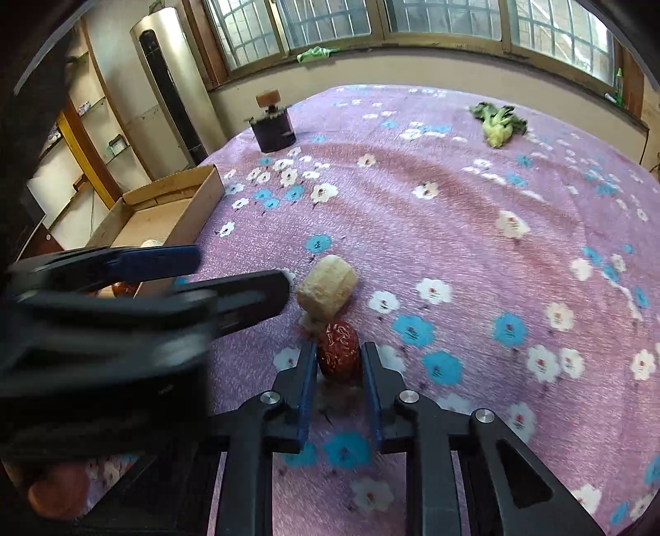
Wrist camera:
Could you work out the distance between the surface at (234, 293) and the surface at (349, 425)?
A) 0.123 metres
B) 0.083 metres
B) 0.083 metres
At what distance from the camera does the surface at (349, 425) appear?
A) 0.075 metres
B) 0.110 metres
C) 0.162 metres
D) 0.238 metres
B) 0.110 metres
Less than 0.04 metres between the lens and the surface at (302, 367)?
A) Yes
B) No
B) No
Under 0.081 metres from the camera, the surface at (440, 305)?
A) Yes
B) No
B) No
Camera-to-surface at (318, 269) range?
A) 0.095 metres
B) 0.209 metres
C) 0.141 metres
C) 0.141 metres
